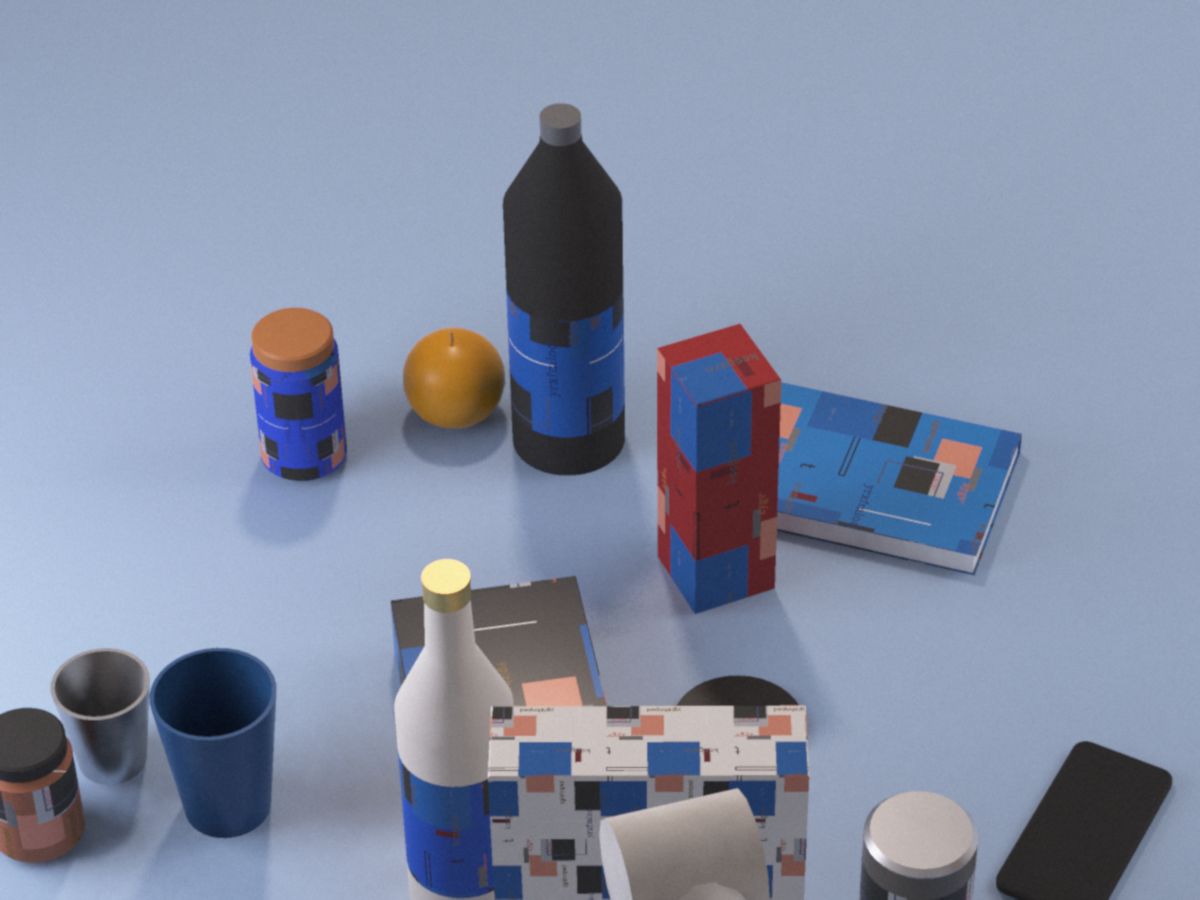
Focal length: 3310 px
How far off is the cup at pixel (104, 712) from whoever took this picture? Answer: 2.34 metres
Q: distance between the box at pixel (717, 467) and the cup at pixel (104, 712)? Answer: 0.47 metres
Find the depth of the spot at pixel (1073, 262). Answer: 2.73 metres
What's the depth to the bottle at pixel (448, 746)? Answer: 2.09 metres
So how far away from us is the spot at pixel (1025, 498) in this picture? Answer: 2.52 metres
Give me the range from the camera to the book at pixel (890, 478). Answer: 2.51 metres
How far is the book at pixel (890, 478) from the bottle at pixel (448, 746)? Answer: 0.55 metres
